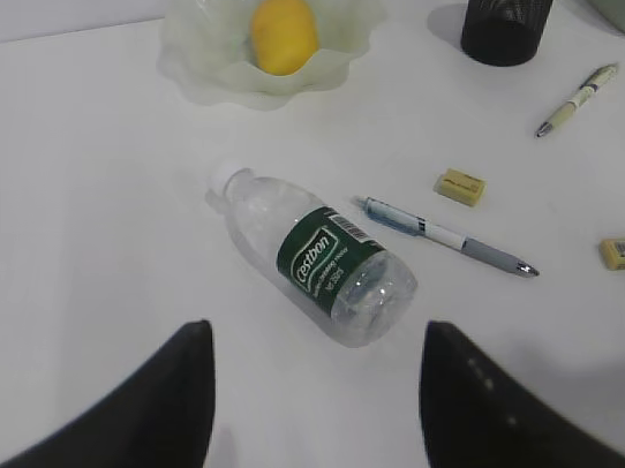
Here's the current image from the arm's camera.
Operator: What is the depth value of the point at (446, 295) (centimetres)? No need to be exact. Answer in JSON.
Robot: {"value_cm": 41}
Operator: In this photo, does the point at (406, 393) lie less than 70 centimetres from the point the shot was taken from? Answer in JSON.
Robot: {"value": true}
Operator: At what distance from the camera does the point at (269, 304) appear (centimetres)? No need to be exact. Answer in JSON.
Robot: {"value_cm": 40}
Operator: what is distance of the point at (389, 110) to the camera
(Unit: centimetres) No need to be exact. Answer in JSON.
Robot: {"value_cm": 53}
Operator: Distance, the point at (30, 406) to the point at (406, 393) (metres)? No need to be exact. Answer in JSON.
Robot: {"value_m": 0.24}
